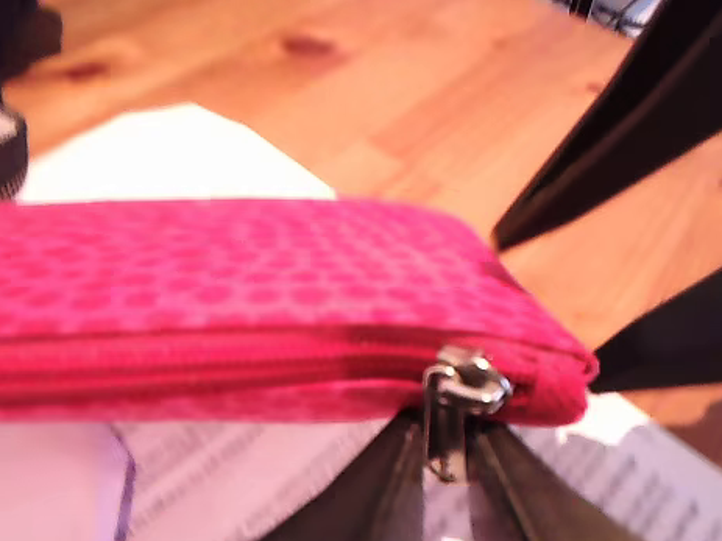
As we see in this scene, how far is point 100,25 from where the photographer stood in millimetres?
366

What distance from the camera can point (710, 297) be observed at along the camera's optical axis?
0.150 m

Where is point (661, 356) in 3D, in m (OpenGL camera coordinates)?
(0.062, -0.018, -0.141)

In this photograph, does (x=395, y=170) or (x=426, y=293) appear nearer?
(x=426, y=293)

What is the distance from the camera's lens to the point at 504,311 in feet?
0.393

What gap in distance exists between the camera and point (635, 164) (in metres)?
0.123

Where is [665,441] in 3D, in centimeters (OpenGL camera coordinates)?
(9.6, -5.4, -21.7)

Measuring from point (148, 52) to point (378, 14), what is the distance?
0.131 m

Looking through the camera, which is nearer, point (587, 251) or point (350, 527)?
point (350, 527)

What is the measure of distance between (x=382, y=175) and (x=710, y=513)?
0.177m

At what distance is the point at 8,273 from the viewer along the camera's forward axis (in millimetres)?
132

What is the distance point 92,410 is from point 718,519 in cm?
17.5

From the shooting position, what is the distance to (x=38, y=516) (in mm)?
187

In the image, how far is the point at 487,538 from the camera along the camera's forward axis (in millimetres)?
105

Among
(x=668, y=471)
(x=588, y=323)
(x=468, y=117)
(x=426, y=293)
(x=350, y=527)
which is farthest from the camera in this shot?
(x=468, y=117)

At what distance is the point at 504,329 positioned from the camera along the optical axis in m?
0.112

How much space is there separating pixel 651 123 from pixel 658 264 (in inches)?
6.87

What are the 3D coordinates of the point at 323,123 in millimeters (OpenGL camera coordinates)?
(-17, 67, -324)

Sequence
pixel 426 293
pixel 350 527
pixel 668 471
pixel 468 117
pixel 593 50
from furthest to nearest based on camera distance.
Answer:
pixel 593 50 → pixel 468 117 → pixel 668 471 → pixel 426 293 → pixel 350 527

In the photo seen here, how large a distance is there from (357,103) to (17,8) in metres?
0.148

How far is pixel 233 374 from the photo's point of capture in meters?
0.111

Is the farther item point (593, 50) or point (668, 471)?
point (593, 50)

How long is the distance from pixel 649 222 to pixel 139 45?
255 millimetres
